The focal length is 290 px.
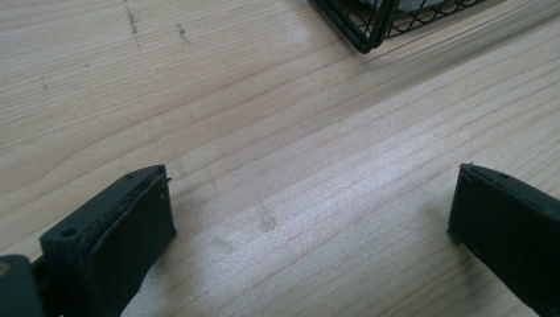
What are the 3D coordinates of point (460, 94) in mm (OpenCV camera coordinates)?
(78, -27, 122)

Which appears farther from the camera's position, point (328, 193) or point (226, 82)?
point (226, 82)

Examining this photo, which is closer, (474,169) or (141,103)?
(474,169)

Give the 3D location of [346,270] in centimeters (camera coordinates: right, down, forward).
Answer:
(2.2, 3.6, 9.0)

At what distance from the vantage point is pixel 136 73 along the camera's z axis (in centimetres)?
12.6

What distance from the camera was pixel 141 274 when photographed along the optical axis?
0.071m

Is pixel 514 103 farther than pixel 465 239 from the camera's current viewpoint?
Yes

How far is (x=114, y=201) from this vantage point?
0.063m

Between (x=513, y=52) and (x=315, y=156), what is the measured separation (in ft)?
0.361

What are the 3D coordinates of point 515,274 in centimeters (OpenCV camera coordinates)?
(5.7, 2.8, 6.8)

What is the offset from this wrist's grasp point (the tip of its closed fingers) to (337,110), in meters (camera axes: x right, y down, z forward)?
(0.013, -0.026, 0.005)

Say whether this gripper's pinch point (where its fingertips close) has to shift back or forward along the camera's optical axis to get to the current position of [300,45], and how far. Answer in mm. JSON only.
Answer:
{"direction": "forward", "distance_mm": 22}

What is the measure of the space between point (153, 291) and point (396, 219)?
0.269ft

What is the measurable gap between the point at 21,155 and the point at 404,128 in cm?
14.8

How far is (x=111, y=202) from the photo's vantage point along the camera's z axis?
6.2 centimetres

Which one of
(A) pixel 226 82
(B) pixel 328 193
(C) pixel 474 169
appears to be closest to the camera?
(C) pixel 474 169

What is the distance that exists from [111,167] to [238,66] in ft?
0.218

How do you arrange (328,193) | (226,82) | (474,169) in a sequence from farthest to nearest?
(226,82), (328,193), (474,169)

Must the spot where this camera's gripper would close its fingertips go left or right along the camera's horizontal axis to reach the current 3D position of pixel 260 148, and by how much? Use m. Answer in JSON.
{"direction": "left", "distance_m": 0.018}

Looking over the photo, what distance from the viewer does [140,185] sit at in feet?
0.232

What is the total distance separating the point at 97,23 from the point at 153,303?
0.444ft

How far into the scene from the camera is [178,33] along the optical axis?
13.8 cm

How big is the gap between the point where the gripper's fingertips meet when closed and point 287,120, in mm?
23

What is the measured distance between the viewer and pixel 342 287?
0.088m

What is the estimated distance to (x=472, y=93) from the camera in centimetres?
12.2

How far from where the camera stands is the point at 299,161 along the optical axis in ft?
0.352

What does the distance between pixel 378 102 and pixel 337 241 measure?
61 millimetres
